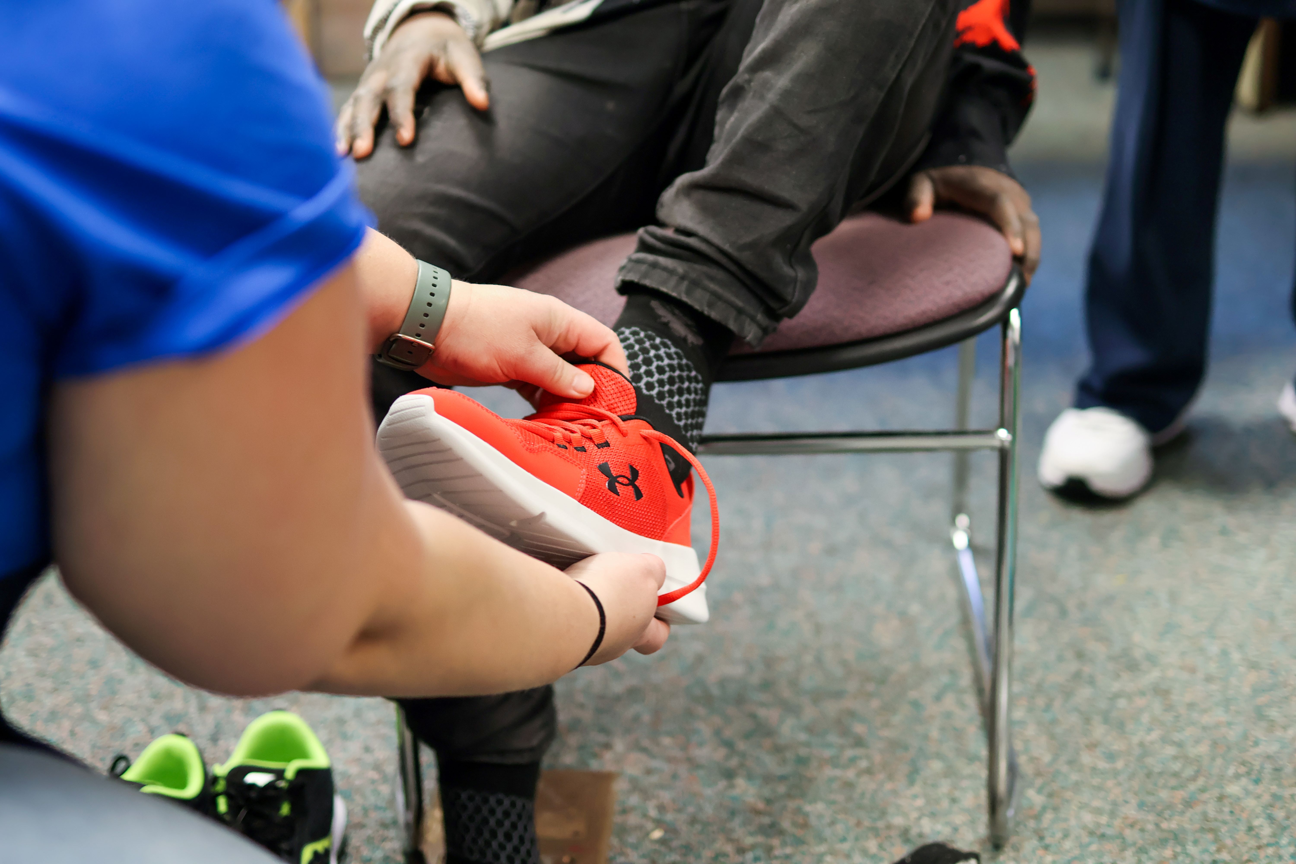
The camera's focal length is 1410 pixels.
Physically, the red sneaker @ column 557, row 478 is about 235 millimetres in length.
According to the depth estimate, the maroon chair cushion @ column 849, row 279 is 1198 millimetres from the camera.
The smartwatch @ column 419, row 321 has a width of 26 millimetres.
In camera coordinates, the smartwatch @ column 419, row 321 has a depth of 985 millimetres.
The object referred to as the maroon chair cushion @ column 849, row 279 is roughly 420 millimetres long.
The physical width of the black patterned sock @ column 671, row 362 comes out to 80 millimetres.
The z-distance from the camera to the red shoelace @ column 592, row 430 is 989 millimetres.
